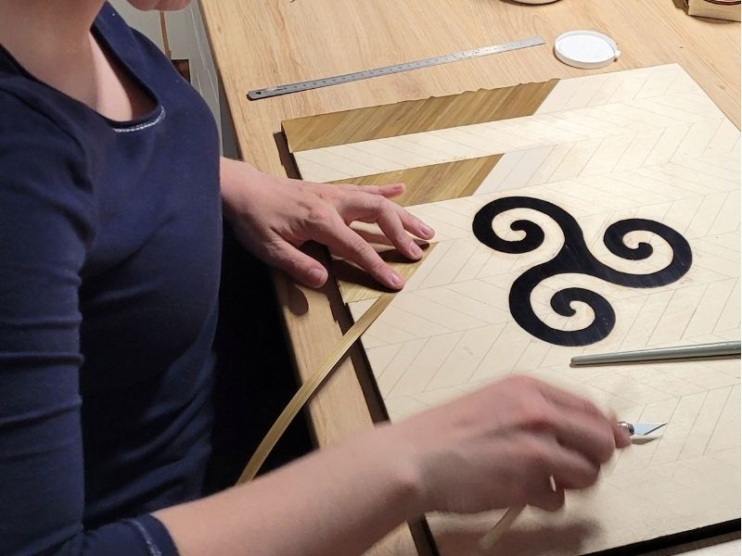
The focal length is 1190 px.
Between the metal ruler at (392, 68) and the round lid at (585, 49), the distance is 0.20 m.
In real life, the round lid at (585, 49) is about 0.07 m long.
